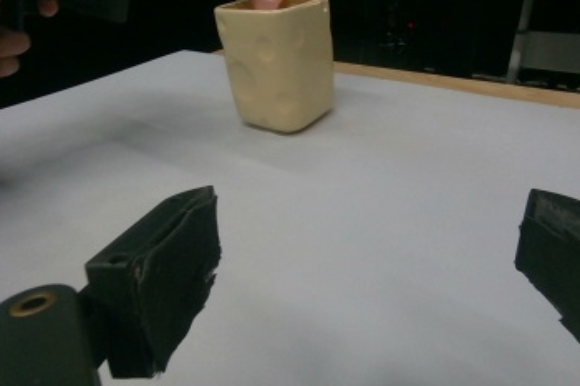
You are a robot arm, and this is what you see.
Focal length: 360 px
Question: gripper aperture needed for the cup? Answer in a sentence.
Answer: Side to side, the width of the cup is about 9.8 cm.

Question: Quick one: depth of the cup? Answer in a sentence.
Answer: The camera sees the cup at a depth of 29.3 cm.

